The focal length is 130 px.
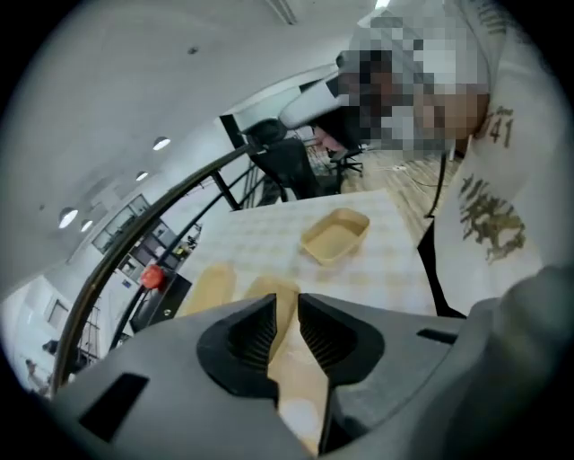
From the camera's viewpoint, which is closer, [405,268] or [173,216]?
[405,268]

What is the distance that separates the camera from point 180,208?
17.325ft

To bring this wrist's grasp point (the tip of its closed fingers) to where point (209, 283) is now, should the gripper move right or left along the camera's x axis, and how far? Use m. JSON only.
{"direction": "left", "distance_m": 0.238}

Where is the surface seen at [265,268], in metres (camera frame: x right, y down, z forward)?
(-0.060, 0.107, 0.349)

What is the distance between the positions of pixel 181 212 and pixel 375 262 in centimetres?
728.3

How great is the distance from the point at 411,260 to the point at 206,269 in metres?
0.52

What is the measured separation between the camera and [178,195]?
0.65 metres

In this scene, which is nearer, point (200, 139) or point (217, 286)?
point (217, 286)

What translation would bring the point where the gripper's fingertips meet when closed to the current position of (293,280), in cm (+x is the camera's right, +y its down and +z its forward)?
(0.4, 6.6, 18.5)

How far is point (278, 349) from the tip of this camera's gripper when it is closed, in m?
0.19

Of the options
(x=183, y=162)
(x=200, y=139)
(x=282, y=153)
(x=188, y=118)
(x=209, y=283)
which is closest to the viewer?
(x=209, y=283)

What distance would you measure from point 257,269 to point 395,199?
157.4cm

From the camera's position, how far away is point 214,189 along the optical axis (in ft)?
15.45

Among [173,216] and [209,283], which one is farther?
[173,216]

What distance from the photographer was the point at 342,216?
357 mm

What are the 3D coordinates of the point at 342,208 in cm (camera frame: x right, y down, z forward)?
(14.6, -5.2, 35.2)

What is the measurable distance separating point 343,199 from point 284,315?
0.40m

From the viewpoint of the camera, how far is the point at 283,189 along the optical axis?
1136 millimetres

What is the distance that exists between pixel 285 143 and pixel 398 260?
76.3 cm

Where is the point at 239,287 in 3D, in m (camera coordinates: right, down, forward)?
(-0.129, 0.157, 0.326)

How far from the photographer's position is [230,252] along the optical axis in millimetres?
447

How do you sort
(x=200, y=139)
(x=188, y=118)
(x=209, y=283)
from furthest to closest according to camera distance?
(x=200, y=139), (x=188, y=118), (x=209, y=283)

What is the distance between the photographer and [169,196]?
0.60 m

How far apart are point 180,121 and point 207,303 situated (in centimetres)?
553.1

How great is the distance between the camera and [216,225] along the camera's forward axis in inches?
25.60

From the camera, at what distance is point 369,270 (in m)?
0.25

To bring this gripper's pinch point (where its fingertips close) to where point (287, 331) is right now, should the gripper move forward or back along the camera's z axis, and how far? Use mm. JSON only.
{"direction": "forward", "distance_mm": 106}
